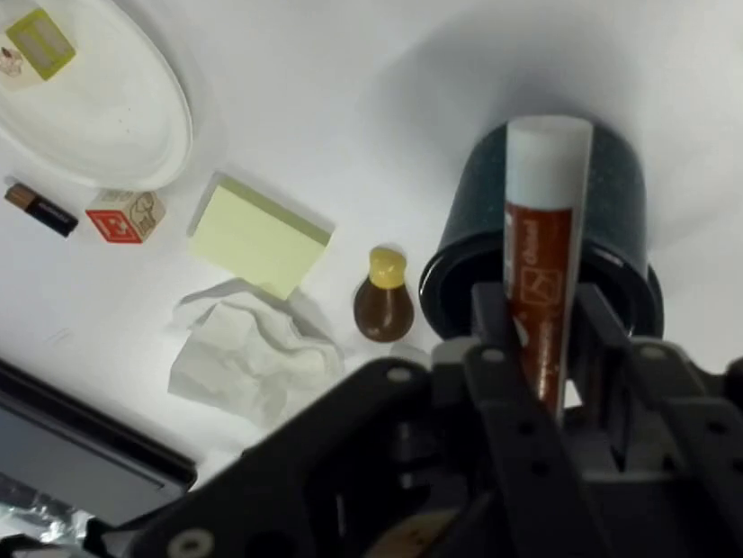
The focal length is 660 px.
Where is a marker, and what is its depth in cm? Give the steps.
Position in the image: (545, 244)
Edge pixels: (503, 261), (578, 268)
Size in the image = √((578 − 503)² + (268 − 261)²) = 75 px
Physical size ≈ 1.7 cm
Distance from the camera = focal length × physical size ÷ size in the image = 660 × 1.7 ÷ 75 = 15.0 cm
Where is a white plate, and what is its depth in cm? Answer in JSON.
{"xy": [120, 112], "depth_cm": 39.1}
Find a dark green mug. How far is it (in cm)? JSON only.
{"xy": [614, 181], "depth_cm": 29.2}
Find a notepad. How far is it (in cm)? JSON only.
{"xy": [256, 238], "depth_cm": 42.8}
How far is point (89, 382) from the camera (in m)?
0.67
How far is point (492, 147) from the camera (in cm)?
31.8
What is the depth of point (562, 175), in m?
0.14
